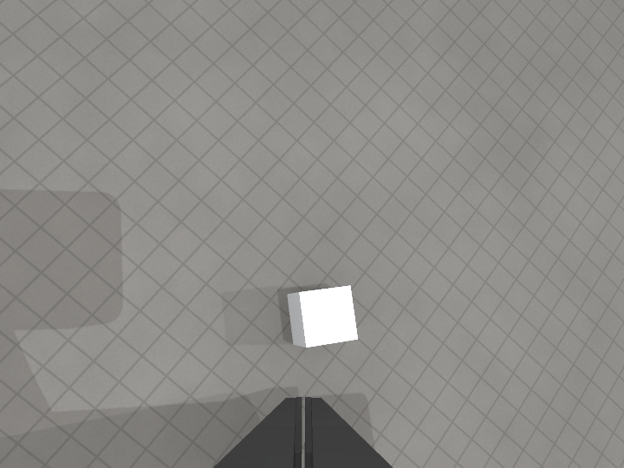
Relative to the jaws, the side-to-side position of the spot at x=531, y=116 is 4 in to the right.
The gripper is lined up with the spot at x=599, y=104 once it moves 6 in to the right and 4 in up.
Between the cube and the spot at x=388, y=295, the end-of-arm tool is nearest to the cube.
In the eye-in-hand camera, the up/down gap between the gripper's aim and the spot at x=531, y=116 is 4 in up.
